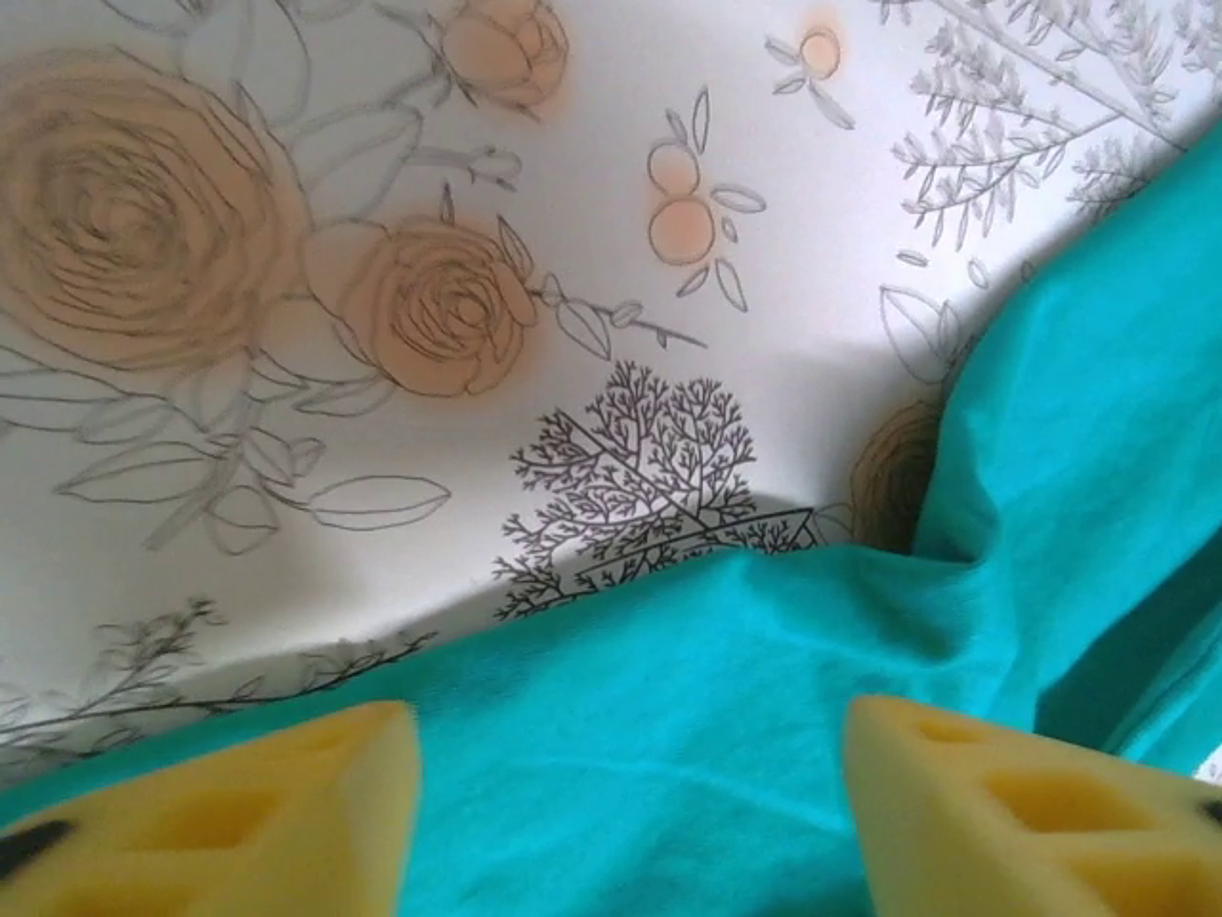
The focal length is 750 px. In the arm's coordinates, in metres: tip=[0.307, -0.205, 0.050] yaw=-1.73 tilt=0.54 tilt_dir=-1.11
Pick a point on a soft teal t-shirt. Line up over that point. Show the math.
Soft teal t-shirt: pixel (634, 744)
Going straight down, the gripper lands at: (557, 657)
Offset right in the picture ≈ 0.014 m
Offset up in the picture ≈ -0.019 m
Picture right, in the arm's axes = (cos(yaw), sin(yaw)) = (cos(-1.73), sin(-1.73)) = (-0.159, -0.987)
Picture up, in the arm's axes = (-sin(yaw), cos(yaw)) = (0.987, -0.159)
Move = offset right × picture right + offset up × picture up = 0.014 × (-0.159, -0.987) + (-0.019) × (0.987, -0.159) = (-0.021, -0.011) m
Goal = tip + move = (0.307, -0.205) + (-0.021, -0.011) = (0.286, -0.216) m
Length of the move = √((-0.021)² + (-0.011)²) = 0.024 m
Lined up already (within 0.02 m)? 0.024 ≥ 0.02, so no
